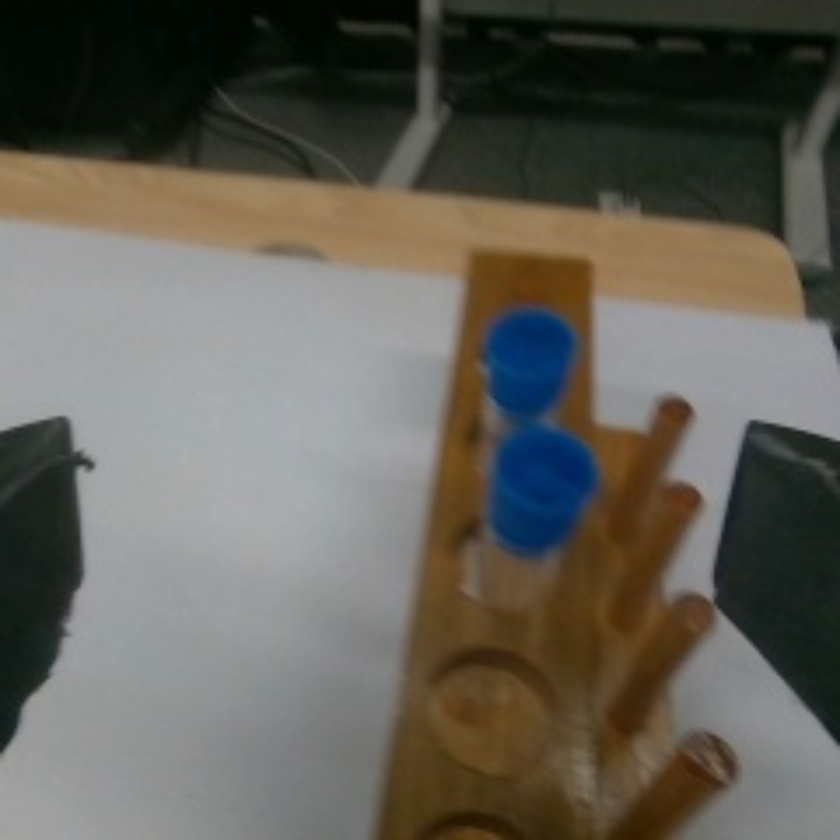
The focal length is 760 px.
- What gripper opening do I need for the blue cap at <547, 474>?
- 15 millimetres
